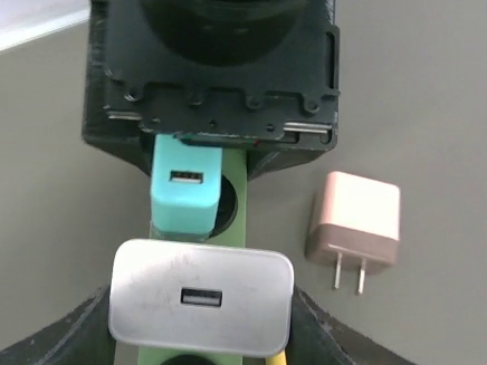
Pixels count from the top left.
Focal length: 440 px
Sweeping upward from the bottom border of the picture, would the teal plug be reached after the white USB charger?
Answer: yes
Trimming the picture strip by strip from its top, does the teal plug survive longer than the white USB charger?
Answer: no
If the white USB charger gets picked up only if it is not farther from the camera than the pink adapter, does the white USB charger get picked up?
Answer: yes
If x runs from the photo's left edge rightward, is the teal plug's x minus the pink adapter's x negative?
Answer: yes
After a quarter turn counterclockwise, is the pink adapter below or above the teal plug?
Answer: above
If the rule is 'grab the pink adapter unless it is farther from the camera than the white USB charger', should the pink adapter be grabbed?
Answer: no
